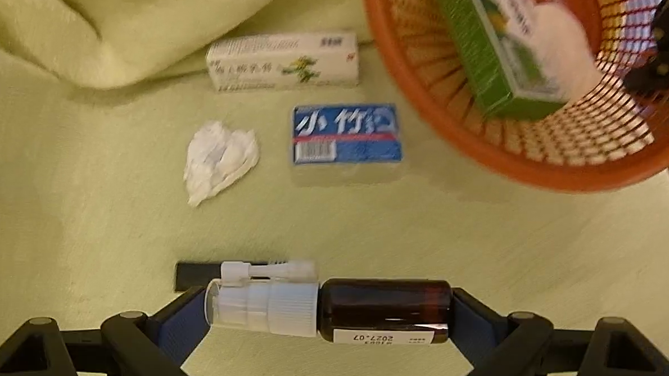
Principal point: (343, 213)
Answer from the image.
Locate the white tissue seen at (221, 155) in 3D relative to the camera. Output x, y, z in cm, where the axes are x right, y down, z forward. (-7.9, -3.5, 29.7)
